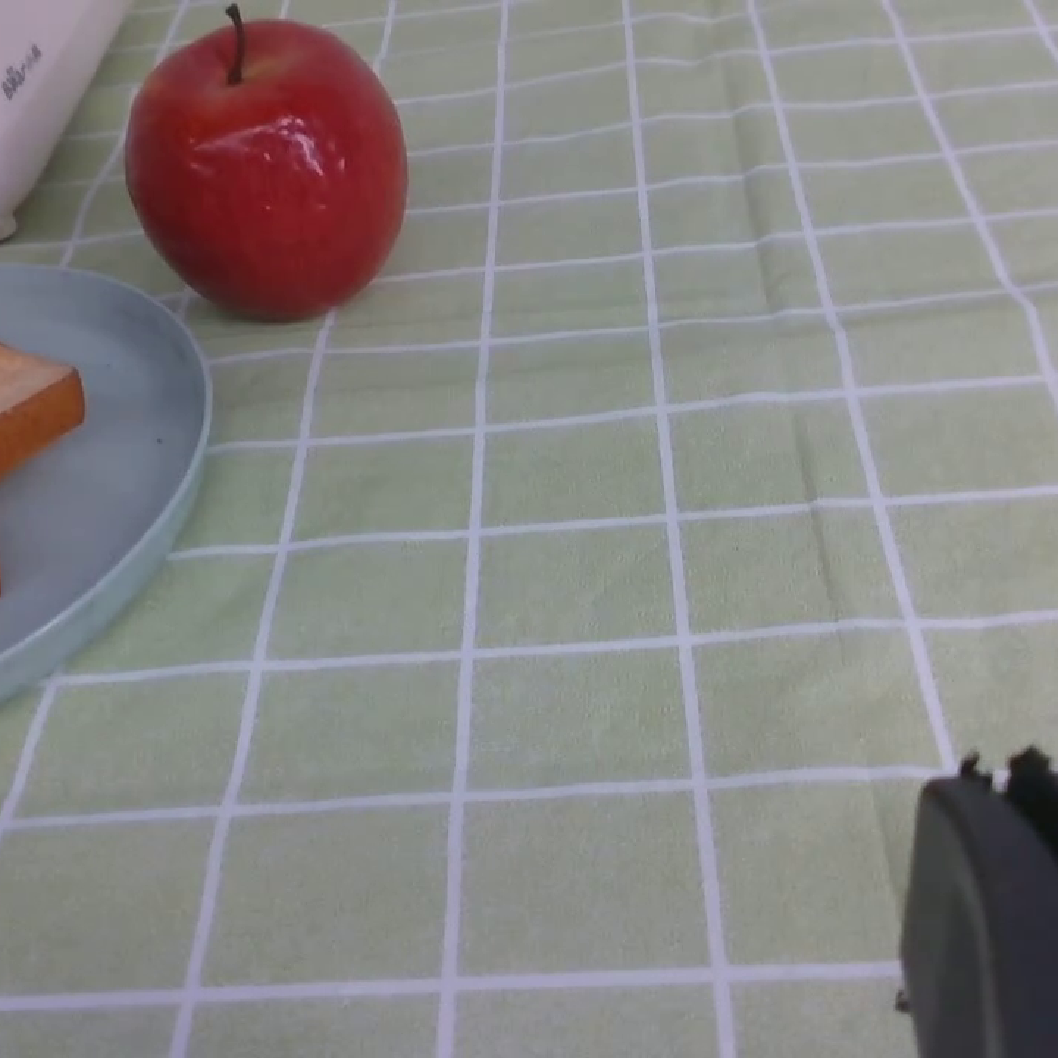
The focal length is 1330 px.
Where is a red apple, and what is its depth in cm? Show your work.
Location: (268, 156)
Opposite edges: (160, 256), (380, 81)
Span in the image = √((380 - 160)² + (256 - 81)²) = 281 px
Real span ≈ 7.8 cm
Depth = focal length × real span / span in the image = 1330 × 7.8 / 281 = 36.9 cm
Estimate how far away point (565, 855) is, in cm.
25.2
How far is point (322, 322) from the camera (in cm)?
39.5
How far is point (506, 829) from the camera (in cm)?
25.8
